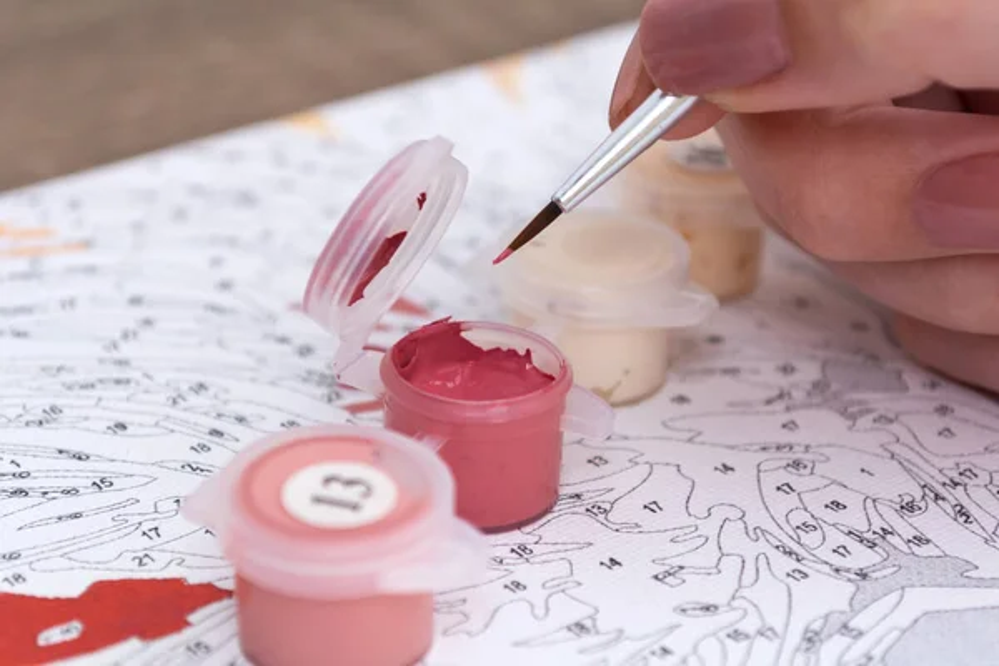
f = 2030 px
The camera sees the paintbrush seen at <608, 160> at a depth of 250 millimetres.
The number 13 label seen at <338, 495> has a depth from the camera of 217 millimetres.
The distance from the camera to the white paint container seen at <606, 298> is 267 millimetres.
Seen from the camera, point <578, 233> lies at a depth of 284 millimetres.
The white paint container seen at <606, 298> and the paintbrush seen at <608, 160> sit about 24 millimetres from each other.
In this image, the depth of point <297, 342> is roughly 284 millimetres.
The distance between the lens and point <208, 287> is 298 millimetres.
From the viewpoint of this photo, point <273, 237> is 315 millimetres away.
